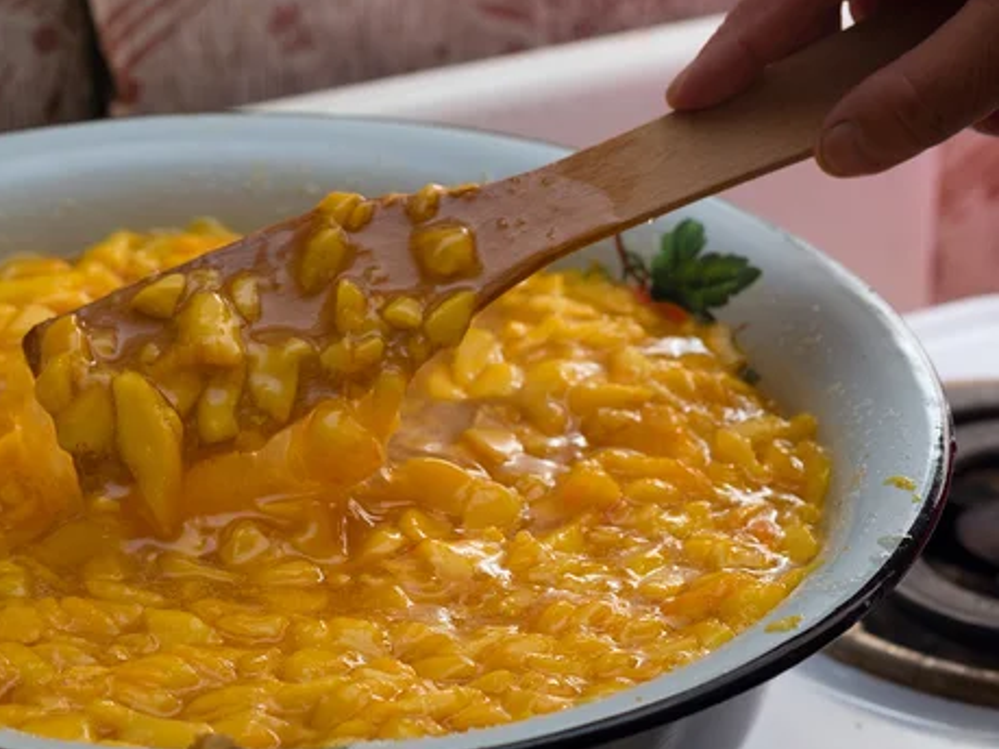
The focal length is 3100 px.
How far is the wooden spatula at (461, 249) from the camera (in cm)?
105.2
